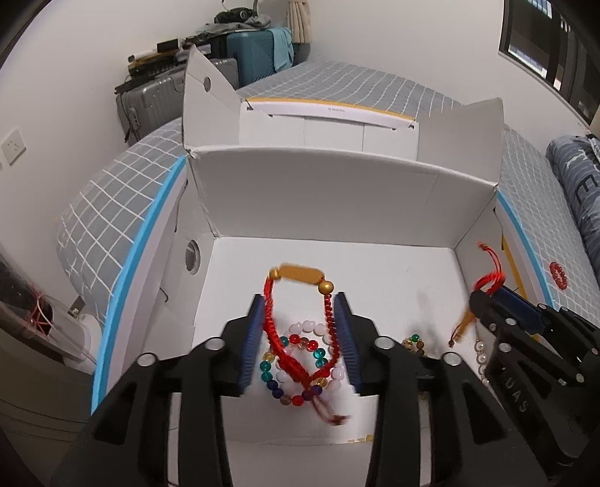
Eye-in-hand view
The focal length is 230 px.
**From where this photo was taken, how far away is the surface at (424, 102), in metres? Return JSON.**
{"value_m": 0.726}

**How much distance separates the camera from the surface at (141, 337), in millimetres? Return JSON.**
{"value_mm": 112}

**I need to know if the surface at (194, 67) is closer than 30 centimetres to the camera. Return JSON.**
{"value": true}

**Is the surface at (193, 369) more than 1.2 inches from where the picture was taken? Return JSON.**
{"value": true}

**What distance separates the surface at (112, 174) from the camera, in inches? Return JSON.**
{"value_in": 13.2}

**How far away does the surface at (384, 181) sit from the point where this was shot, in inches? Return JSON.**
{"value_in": 7.9}

